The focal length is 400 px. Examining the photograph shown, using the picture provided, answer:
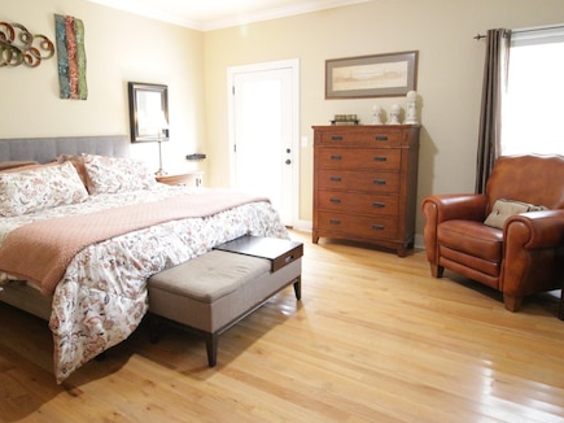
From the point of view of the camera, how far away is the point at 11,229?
2.35 metres

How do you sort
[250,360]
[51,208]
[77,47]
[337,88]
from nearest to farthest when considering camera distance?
[250,360] → [51,208] → [77,47] → [337,88]

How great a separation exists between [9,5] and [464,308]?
177 inches

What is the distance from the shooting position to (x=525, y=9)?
12.0ft

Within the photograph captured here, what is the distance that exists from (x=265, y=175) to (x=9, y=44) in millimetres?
3120

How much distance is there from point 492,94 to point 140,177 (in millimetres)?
3374

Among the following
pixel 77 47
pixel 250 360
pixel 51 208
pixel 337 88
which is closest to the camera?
pixel 250 360

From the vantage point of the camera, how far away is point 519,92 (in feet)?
12.5

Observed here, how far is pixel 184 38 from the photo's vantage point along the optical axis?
16.8 ft

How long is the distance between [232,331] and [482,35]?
136 inches

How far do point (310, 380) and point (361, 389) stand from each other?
257mm

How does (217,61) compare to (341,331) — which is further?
(217,61)

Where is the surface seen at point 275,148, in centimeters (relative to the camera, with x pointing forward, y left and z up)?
(519, 10, 82)

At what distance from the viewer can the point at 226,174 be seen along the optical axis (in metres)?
5.62

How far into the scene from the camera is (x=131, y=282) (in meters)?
2.27

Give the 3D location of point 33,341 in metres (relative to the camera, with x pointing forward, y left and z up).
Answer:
(2.47, 1.57, -0.82)

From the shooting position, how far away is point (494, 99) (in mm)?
3740

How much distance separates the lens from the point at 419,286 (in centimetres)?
344

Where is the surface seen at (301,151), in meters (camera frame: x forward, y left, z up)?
(5.01, -0.23, 0.76)

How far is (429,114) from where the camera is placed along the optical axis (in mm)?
4206

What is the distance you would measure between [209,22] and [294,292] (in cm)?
388

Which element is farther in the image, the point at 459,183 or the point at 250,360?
the point at 459,183
